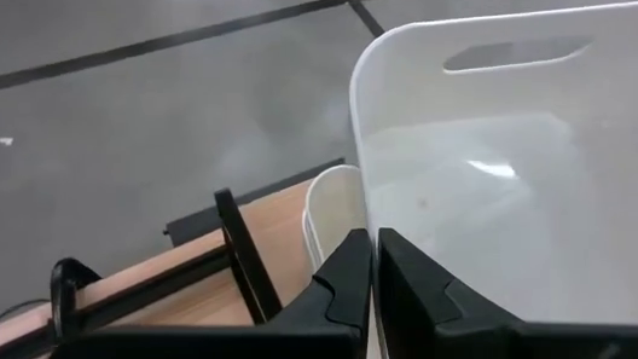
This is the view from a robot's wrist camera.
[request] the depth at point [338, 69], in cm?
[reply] 175.8 centimetres
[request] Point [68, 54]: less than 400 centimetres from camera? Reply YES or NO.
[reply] YES
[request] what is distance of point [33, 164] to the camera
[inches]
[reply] 55.0 inches
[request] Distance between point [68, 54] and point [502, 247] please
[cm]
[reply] 193.1 centimetres
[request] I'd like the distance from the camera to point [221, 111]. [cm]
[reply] 158.2 centimetres
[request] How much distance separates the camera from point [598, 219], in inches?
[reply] 6.8 inches
